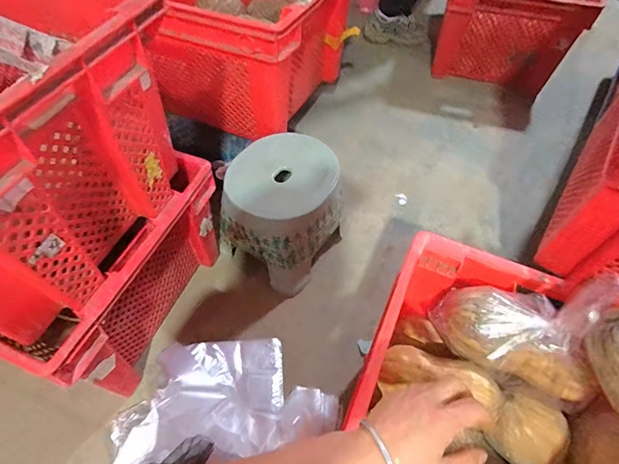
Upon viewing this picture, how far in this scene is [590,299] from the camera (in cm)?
42.8

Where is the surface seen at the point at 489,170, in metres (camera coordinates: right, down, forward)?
(0.541, -0.186, 1.139)

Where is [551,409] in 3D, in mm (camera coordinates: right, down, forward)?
(317, 234, 501)

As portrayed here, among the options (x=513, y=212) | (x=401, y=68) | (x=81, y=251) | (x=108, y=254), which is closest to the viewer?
(x=81, y=251)

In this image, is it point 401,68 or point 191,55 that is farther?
point 401,68

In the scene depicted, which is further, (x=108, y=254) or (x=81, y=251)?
(x=108, y=254)

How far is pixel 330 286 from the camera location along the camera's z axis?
35.17 inches

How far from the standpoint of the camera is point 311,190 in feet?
2.563

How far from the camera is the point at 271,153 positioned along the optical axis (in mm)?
803

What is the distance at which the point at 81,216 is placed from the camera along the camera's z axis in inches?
19.73

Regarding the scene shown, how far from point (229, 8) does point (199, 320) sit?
0.842 metres

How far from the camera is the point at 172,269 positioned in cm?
78.4

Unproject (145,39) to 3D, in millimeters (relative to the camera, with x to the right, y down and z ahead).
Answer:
(-208, -242, 455)

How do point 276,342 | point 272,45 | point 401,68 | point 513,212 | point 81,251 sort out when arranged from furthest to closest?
point 401,68 > point 513,212 > point 276,342 > point 272,45 > point 81,251

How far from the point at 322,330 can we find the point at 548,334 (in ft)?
1.544

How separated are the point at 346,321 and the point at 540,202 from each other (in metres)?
0.650

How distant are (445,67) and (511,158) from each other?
1.589ft

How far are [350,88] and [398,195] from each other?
18.97 inches

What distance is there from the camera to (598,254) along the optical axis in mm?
661

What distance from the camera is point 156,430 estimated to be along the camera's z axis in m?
0.670

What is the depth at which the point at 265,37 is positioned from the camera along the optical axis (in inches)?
27.20

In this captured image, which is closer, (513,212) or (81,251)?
(81,251)

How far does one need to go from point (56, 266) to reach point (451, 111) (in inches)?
50.58
